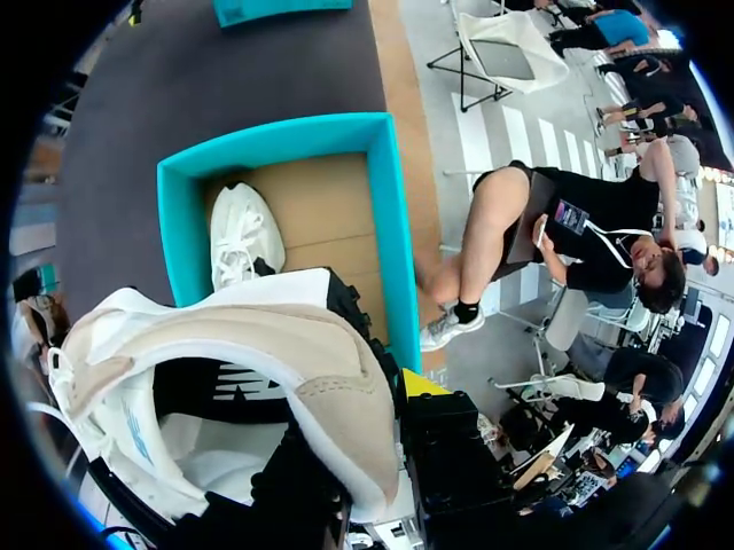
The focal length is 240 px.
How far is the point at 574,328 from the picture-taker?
1199 millimetres

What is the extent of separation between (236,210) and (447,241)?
1192mm

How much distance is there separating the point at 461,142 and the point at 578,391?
1891 millimetres

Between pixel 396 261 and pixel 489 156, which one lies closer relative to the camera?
pixel 396 261

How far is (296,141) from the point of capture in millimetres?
262

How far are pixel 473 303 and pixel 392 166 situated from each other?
57.8cm

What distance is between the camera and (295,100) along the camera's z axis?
312 millimetres

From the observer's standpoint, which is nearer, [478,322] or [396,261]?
[396,261]

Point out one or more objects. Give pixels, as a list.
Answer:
- shoe (228,356)

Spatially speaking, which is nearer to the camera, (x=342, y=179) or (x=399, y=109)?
(x=342, y=179)

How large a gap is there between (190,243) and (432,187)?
3.831ft

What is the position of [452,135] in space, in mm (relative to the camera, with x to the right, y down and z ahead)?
(399, -853, 1183)

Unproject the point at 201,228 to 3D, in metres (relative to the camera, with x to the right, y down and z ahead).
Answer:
(-0.291, -0.085, 0.298)

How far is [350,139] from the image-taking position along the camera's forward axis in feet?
0.961

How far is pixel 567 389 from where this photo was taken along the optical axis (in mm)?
1288

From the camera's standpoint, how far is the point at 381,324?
0.440m

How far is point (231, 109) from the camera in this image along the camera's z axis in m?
0.280

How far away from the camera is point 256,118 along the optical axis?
0.989 ft
